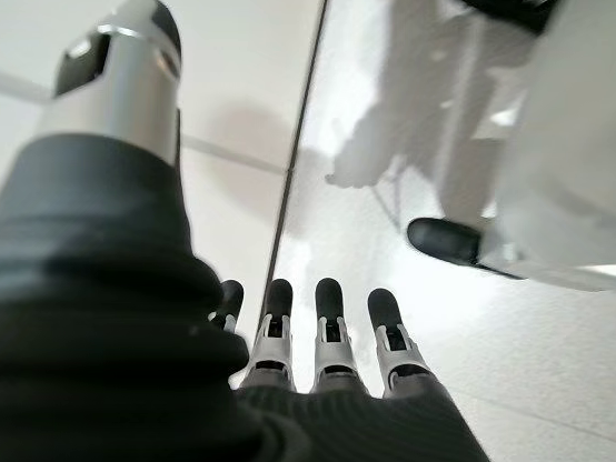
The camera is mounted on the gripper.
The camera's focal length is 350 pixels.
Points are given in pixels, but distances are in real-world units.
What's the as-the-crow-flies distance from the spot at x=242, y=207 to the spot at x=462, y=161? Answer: 0.375 meters
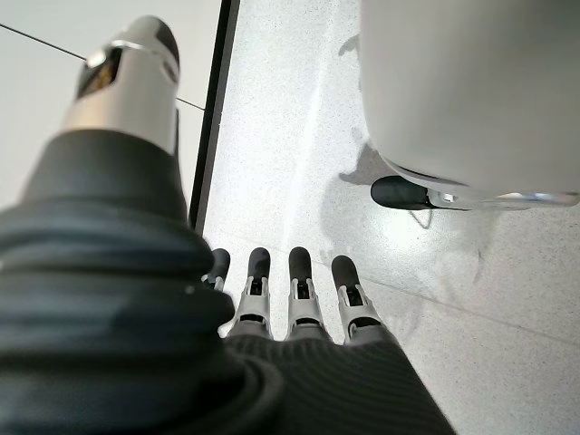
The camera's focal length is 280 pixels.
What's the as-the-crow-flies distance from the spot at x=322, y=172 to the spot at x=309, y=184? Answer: 0.041 meters
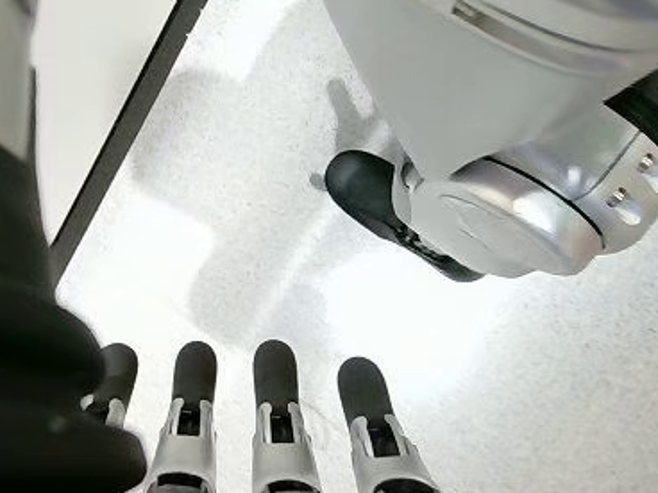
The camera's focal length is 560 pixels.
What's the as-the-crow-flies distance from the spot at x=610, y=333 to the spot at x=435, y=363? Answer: 0.164 meters
